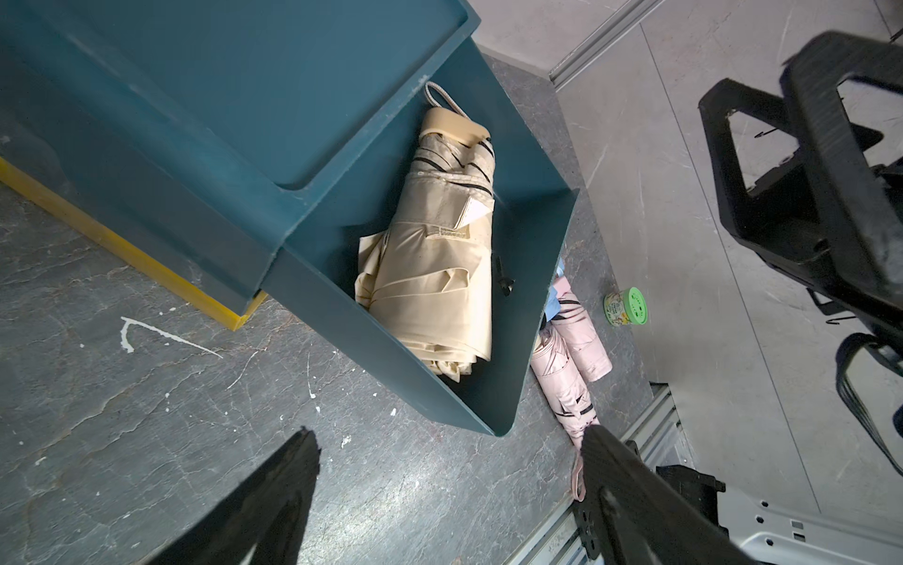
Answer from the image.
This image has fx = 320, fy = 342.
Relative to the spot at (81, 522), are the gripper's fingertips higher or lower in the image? Higher.
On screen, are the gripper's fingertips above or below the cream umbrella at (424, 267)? Below.
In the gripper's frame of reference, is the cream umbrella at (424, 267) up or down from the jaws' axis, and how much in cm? Up 1.5 cm.
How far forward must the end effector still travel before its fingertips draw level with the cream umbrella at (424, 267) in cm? 8.4 cm.
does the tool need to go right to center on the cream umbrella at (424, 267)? No.
